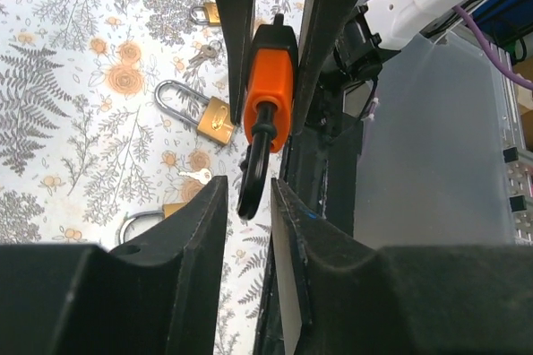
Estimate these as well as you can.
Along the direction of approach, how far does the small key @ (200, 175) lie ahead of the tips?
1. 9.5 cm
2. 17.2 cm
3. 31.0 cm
2.
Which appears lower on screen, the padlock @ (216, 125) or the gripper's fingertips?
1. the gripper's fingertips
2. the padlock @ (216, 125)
1.
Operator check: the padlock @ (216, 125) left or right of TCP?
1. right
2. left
2.
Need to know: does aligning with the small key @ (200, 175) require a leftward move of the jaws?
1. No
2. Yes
2.
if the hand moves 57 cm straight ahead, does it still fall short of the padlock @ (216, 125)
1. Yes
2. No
2.
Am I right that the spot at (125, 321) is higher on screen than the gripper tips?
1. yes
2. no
2.
